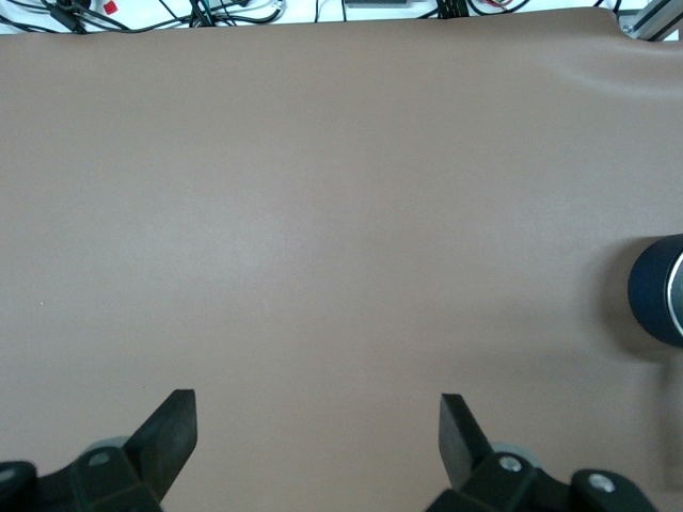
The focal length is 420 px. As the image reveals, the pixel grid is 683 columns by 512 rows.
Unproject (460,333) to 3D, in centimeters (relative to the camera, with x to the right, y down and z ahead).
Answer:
(16.6, 10.5, 59.5)

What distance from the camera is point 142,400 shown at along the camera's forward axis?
2.014ft

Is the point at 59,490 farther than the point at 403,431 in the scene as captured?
No

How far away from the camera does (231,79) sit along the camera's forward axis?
62.9 centimetres

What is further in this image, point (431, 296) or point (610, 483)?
point (431, 296)

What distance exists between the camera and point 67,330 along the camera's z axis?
2.049 feet

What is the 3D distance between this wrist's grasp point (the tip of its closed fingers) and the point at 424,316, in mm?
452

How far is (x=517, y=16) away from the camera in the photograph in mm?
611

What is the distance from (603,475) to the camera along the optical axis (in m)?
0.098

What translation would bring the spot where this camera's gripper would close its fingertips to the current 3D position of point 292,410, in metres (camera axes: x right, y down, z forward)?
(-0.065, 0.156, 0.438)

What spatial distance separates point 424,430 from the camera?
1.939 feet

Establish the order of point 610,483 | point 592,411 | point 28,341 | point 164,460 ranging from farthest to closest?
point 28,341, point 592,411, point 164,460, point 610,483

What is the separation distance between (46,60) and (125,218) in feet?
0.933

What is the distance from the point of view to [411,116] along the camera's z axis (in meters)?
0.612

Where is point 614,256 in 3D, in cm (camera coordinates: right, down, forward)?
(38.7, -0.6, 58.9)

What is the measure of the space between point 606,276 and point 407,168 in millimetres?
326

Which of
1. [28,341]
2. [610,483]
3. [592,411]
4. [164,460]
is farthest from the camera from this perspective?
[28,341]

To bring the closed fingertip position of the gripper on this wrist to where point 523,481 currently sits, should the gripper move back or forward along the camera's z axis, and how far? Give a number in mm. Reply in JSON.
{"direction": "back", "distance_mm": 66}

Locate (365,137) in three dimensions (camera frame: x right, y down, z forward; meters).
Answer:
(0.031, -0.184, 0.614)

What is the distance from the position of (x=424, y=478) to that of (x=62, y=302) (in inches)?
23.63

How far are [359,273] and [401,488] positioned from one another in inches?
12.34

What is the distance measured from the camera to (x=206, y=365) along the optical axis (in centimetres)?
61.1

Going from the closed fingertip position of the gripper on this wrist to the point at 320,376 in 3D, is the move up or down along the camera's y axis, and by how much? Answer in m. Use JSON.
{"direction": "down", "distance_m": 0.106}

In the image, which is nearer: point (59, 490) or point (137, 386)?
point (59, 490)

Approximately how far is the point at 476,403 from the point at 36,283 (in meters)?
0.685

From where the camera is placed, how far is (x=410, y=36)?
0.618 metres

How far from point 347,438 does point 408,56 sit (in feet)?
1.879
